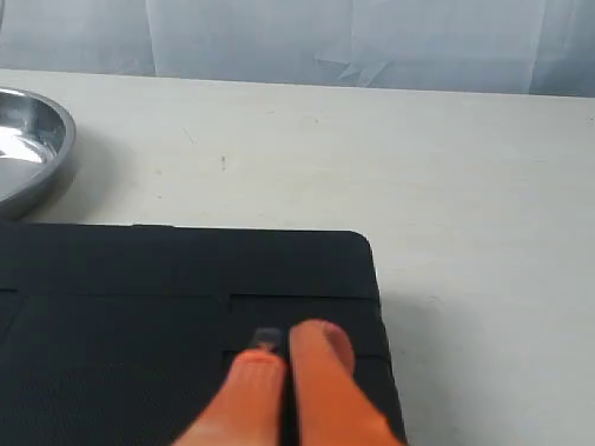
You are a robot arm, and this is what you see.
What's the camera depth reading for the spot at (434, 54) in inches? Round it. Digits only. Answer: 29
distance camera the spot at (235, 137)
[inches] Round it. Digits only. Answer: 23
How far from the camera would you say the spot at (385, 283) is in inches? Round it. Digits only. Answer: 16
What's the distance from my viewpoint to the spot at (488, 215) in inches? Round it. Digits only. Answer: 19
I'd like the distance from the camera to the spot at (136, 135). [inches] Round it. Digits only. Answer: 22
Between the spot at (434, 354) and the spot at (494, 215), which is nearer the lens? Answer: spot at (434, 354)
